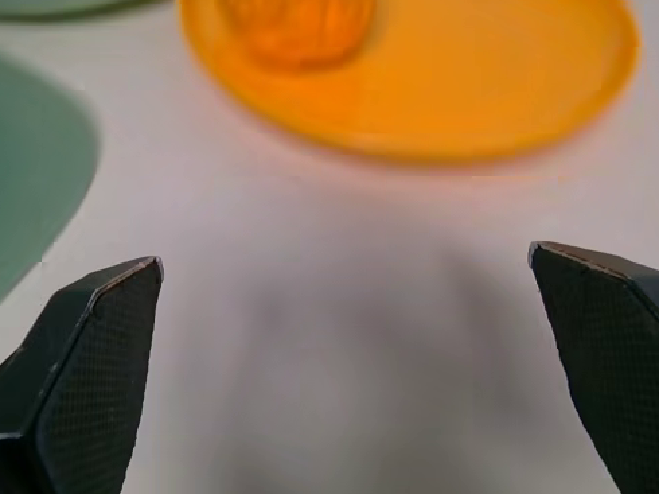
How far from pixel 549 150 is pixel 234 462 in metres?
0.163

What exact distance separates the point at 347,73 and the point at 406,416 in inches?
5.71

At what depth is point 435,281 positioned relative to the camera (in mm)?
164

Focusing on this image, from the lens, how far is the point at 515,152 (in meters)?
0.206

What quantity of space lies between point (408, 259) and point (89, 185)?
114mm

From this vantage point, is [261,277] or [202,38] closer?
[261,277]

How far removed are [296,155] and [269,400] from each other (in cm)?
9.6

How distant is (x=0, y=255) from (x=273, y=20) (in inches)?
5.13

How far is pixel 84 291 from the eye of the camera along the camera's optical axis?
74 mm

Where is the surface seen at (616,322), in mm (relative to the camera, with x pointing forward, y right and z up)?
(79, 41, -11)

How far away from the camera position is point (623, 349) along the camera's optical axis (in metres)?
0.077

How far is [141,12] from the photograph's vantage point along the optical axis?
0.247m

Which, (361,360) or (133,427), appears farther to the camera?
(361,360)

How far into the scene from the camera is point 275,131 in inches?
8.06

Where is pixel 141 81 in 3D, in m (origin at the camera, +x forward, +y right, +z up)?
(0.217, -0.079, 0.069)

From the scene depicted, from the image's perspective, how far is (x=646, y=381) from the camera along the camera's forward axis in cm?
7.3

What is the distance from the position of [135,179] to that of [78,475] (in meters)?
0.139

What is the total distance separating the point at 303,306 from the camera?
0.519 ft

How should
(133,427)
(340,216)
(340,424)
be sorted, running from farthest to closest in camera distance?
(340,216), (340,424), (133,427)

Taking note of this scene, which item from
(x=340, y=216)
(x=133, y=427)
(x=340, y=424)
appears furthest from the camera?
(x=340, y=216)

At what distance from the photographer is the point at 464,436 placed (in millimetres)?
129

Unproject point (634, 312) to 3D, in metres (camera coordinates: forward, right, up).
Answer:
(0.075, 0.041, -0.009)

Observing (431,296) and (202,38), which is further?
(202,38)
